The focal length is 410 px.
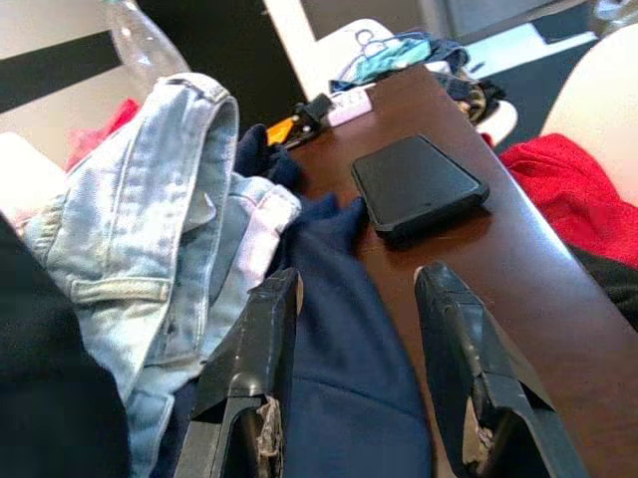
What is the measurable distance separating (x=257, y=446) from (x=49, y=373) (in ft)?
0.413

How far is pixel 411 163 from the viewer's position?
31.7 cm

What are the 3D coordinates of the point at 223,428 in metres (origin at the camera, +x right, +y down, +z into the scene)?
(-0.015, 0.028, 0.061)

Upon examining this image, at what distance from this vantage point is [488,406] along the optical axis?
0.205ft

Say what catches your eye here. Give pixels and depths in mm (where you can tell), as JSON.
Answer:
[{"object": "black phone", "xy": [418, 184]}, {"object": "navy cloth", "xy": [338, 348], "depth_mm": 187}]

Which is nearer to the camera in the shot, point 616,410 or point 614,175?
point 616,410

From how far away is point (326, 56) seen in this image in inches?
47.69

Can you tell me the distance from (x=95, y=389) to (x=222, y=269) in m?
0.094

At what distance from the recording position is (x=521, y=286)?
0.187 m

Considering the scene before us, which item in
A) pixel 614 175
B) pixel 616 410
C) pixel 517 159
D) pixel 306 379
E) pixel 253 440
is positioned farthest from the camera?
pixel 517 159

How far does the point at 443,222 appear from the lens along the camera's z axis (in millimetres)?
252

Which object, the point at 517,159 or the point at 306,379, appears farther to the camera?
the point at 517,159

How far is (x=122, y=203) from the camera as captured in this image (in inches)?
8.54

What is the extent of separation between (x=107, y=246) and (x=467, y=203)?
0.201 meters

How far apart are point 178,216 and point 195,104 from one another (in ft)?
0.228

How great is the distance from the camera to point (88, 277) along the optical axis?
8.19 inches

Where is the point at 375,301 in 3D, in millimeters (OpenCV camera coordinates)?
(27, 32, 206)

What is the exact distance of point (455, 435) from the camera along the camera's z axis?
74 mm
